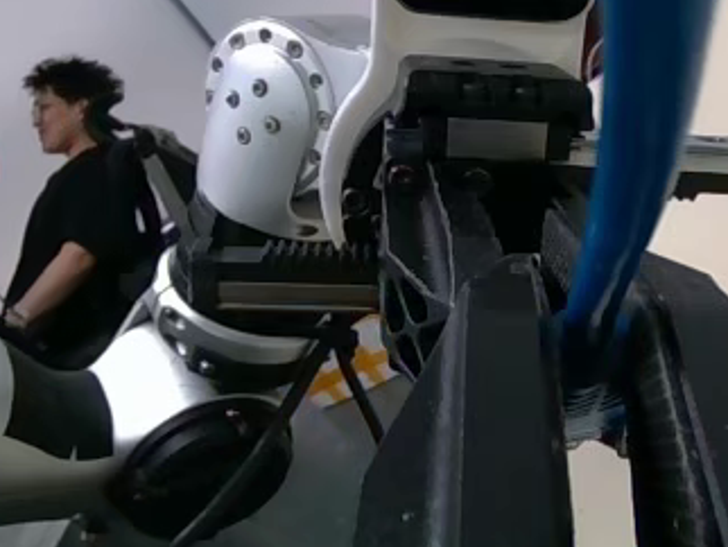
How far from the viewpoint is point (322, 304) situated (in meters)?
0.227

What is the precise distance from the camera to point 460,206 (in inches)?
5.88

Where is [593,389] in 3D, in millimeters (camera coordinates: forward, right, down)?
(85, 22, 11)

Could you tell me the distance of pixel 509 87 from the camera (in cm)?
16.7

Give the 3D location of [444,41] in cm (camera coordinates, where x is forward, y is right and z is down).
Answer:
(17.7, 1.6, -4.7)

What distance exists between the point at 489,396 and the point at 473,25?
0.122m

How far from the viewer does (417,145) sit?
0.164m

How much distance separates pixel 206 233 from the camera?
31.5 centimetres

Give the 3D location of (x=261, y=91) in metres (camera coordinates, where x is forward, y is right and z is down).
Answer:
(0.285, -0.032, -0.057)

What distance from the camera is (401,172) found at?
0.537 feet

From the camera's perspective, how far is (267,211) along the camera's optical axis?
0.297 m

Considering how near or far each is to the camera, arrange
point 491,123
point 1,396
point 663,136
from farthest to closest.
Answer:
point 1,396, point 491,123, point 663,136

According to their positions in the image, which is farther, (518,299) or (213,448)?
(213,448)

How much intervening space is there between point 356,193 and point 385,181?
0.114 ft

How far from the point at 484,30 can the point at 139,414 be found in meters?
0.244

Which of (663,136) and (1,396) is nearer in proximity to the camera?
(663,136)

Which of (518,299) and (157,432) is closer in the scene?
(518,299)

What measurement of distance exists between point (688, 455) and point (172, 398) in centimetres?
31.8

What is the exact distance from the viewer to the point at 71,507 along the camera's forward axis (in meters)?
0.368

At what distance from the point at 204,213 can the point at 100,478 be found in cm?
12.1

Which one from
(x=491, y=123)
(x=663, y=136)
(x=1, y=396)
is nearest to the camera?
(x=663, y=136)

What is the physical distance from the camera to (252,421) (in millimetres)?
367
